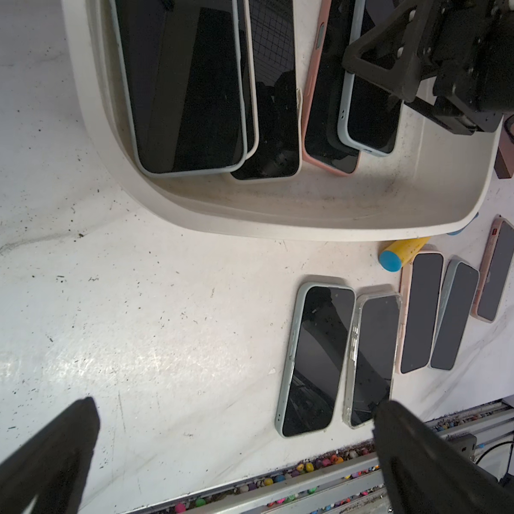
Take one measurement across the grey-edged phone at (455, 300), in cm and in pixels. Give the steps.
Physical size ≈ 15.0 cm
Edge pixels: (437, 368), (466, 263)
Size in pixels = √((466 - 437)² + (368 - 263)²) = 109 px
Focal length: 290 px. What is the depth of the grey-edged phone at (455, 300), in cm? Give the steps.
Distance = focal length × physical size / size in pixels = 290 × 15.0 / 109 = 39.9 cm
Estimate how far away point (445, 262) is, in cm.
41.4
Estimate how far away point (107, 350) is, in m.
0.210
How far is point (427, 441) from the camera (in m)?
0.076
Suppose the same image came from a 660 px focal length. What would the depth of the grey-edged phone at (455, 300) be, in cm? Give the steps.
Distance = focal length × physical size / size in pixels = 660 × 15.0 / 109 = 90.8 cm
